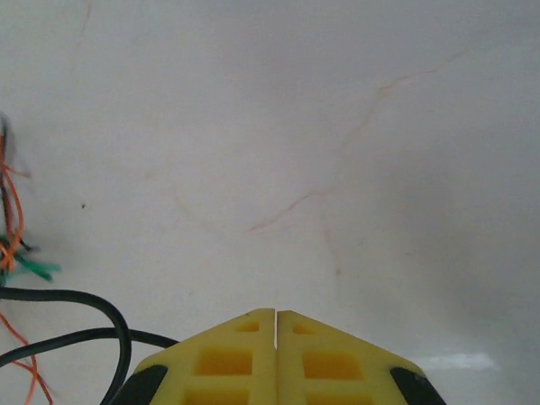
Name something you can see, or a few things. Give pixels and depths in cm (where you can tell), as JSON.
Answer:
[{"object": "table", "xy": [392, 165], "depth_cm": 14.0}, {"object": "black strand", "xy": [86, 299]}]

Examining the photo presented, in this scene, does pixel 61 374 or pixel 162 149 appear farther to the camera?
pixel 61 374

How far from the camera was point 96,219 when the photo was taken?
0.199 m

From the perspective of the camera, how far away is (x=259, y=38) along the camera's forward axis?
0.157m

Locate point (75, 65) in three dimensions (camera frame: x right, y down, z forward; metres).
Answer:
(-0.109, -0.077, 0.197)

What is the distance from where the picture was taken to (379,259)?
144 mm

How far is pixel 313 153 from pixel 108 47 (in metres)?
0.127

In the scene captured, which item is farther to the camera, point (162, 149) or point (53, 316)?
point (53, 316)

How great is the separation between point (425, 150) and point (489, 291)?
5.8 centimetres

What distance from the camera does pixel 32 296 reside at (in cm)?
22.0

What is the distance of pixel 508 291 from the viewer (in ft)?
0.420

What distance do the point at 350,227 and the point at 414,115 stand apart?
0.167 ft

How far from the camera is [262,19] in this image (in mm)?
156

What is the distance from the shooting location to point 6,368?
23.6 cm

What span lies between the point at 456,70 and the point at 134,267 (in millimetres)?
176

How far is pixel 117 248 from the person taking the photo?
194 millimetres

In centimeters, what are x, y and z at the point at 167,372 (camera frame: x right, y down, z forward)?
(-1.8, 3.0, 6.3)

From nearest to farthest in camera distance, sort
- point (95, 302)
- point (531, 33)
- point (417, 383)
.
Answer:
point (417, 383)
point (531, 33)
point (95, 302)
